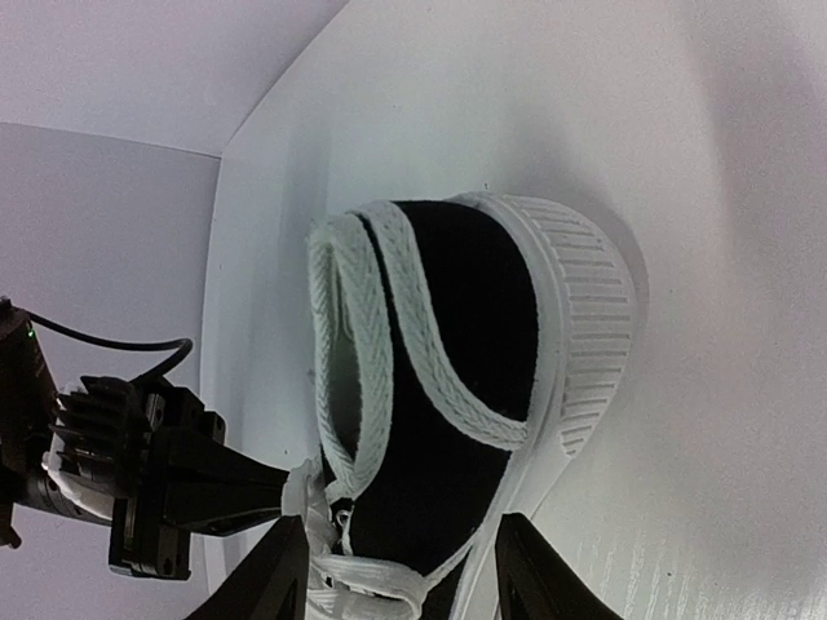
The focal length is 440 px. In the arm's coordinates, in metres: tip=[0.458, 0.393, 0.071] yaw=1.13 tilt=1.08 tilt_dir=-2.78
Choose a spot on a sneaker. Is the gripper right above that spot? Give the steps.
Sneaker: at (474, 313)
Where the gripper would land: (457, 523)
Error right in the picture ~ 0.017 m
Error up in the picture ~ 0.050 m
Picture right, in the arm's axes = (cos(yaw), sin(yaw)) = (cos(1.13), sin(1.13)) = (0.427, 0.904)
Picture up, in the arm's axes = (-sin(yaw), cos(yaw)) = (-0.904, 0.427)
Move = error right * picture right + error up * picture up = 0.017 * (0.427, 0.904) + 0.050 * (-0.904, 0.427) = (-0.038, 0.037) m
Target = tip + move = (0.458, 0.393) + (-0.038, 0.037) = (0.420, 0.430) m
Distance to move = sqrt((-0.038)**2 + 0.037**2) = 0.053 m
Lined up (within 0.02 m)? 0.053 >= 0.02, so no
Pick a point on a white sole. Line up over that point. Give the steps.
White sole: at (589, 319)
Where the gripper would land: (457, 523)
Error right in the picture ~ 0.026 m
Error up in the picture ~ 0.050 m
Picture right, in the arm's axes = (cos(yaw), sin(yaw)) = (cos(1.13), sin(1.13)) = (0.427, 0.904)
Picture up, in the arm's axes = (-sin(yaw), cos(yaw)) = (-0.904, 0.427)
Move = error right * picture right + error up * picture up = 0.026 * (0.427, 0.904) + 0.050 * (-0.904, 0.427) = (-0.034, 0.045) m
Target = tip + move = (0.458, 0.393) + (-0.034, 0.045) = (0.424, 0.438) m
Distance to move = sqrt((-0.034)**2 + 0.045**2) = 0.056 m
Lined up to begin with (within 0.02 m)? 0.056 >= 0.02, so no
